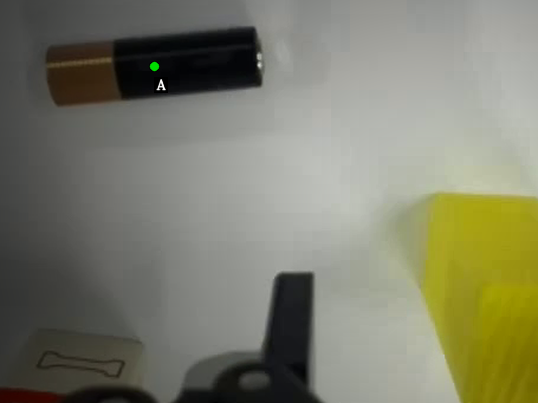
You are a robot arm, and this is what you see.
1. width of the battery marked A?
Maybe 1.3 centimeters.
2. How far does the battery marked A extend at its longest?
I'd say 4.6 centimeters.
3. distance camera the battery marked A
The battery marked A sits about 18.7 centimeters away.
